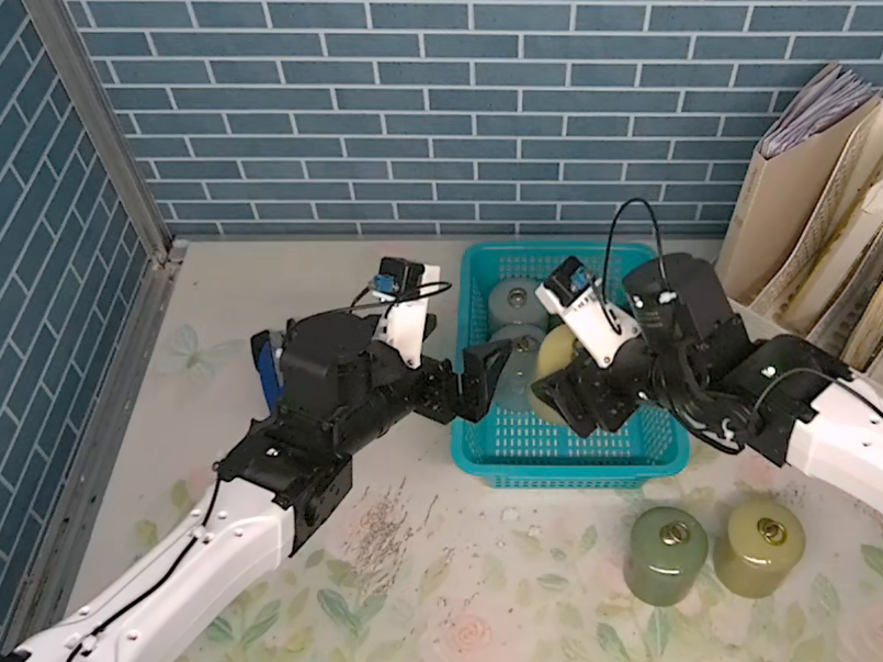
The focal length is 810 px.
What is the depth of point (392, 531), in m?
0.937
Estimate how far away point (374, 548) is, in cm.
92.5
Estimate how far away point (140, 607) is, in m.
0.473
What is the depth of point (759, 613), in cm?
88.1
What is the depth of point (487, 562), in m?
0.916
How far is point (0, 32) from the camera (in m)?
0.903
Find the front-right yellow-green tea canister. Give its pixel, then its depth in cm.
(758, 549), 83.9 cm
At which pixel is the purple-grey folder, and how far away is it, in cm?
(837, 91), 99.1 cm
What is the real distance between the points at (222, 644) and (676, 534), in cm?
49.3
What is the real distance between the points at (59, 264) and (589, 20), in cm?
72.5
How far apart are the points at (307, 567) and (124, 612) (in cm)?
45.8
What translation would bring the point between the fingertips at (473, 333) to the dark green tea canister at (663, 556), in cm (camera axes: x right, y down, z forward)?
19.5, 23.3, 4.3
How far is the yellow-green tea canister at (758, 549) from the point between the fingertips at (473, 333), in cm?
37.3
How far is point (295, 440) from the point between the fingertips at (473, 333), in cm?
22.4
